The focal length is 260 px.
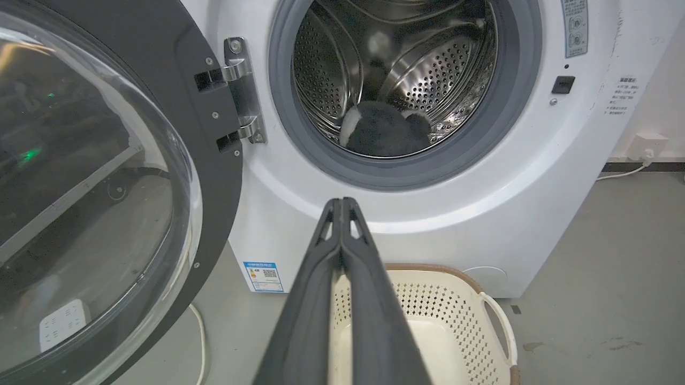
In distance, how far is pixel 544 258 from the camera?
476mm

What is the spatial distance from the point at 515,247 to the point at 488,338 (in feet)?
0.533

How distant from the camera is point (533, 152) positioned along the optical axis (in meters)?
0.374

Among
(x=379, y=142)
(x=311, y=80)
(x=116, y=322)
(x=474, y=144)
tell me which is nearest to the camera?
(x=116, y=322)

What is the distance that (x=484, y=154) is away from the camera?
38.5 cm

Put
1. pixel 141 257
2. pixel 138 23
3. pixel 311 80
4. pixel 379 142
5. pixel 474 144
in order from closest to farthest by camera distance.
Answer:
pixel 138 23
pixel 141 257
pixel 474 144
pixel 311 80
pixel 379 142

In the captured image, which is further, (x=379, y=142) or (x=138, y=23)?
(x=379, y=142)

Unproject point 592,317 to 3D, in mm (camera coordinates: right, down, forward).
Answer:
(555, 291, 543)

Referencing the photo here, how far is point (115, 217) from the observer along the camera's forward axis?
0.866ft

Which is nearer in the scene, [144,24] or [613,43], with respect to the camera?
[144,24]

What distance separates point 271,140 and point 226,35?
14.6 cm

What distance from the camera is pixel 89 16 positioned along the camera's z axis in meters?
0.187

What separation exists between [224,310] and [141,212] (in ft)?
1.394

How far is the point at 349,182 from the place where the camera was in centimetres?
43.0

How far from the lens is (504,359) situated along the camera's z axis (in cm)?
37.2

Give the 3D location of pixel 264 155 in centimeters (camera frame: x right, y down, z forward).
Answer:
(-11.9, -4.7, 41.1)

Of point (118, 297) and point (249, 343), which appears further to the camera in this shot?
point (249, 343)

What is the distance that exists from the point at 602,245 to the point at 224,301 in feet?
3.331

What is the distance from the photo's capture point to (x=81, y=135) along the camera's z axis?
0.690 feet

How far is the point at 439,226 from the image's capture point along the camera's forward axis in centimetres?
44.7

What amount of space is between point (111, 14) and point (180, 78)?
70 millimetres

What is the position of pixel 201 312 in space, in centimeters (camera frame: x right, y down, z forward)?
(-32.7, 29.9, 60.7)

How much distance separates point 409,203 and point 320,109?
22.8 centimetres
